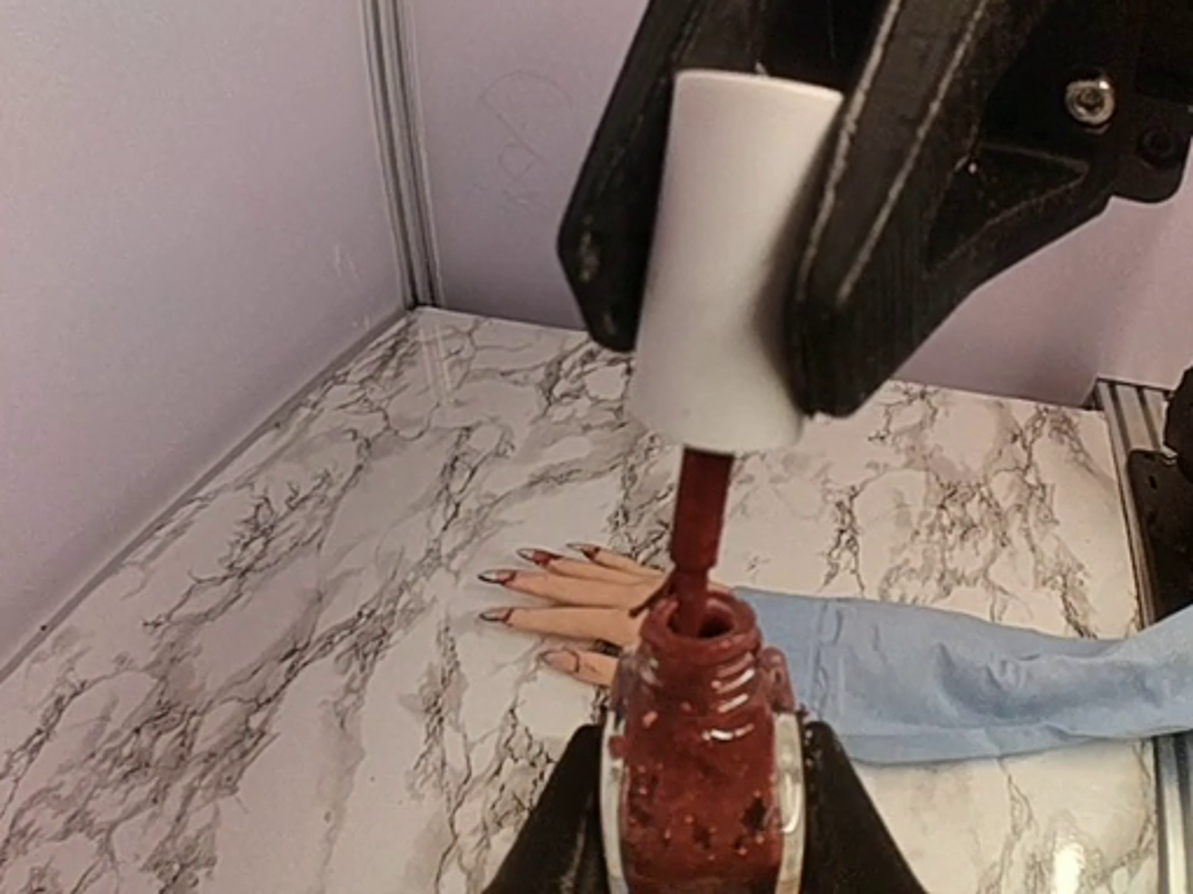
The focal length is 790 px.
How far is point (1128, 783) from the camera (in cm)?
33.8
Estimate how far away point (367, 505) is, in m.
0.547
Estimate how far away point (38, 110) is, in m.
0.392
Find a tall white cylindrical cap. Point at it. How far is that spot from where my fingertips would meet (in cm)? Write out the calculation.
Where the fingertips would meet: at (704, 758), depth ≈ 9.3 cm
Tall white cylindrical cap: at (710, 386), depth ≈ 6.4 cm
Ahead = object depth - fingertip depth = 6.4 - 9.3 = -2.9 cm
Right of the fingertips ≈ 0.0 cm
Down from the fingertips ≈ -5.0 cm
Distance = sqrt(ahead^2 + right^2 + down^2) = sqrt((-2.9)^2 + 0.0^2 + (-5.0)^2) = 5.8 cm
